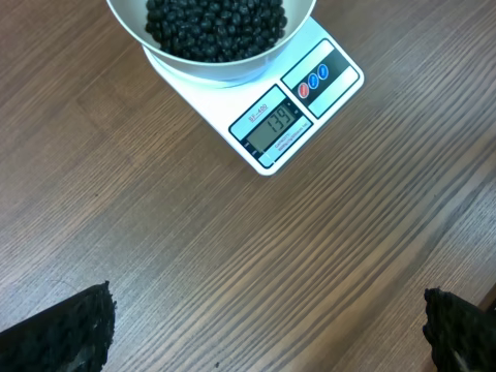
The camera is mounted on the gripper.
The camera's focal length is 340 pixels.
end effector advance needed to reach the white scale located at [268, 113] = 25.5 centimetres.
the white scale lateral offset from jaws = Left by 0.9 centimetres.
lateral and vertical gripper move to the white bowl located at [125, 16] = Left by 11.6 centimetres, then up by 7.8 centimetres.
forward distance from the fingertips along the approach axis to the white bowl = 21.5 centimetres.
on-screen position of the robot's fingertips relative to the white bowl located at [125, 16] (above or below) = Below.
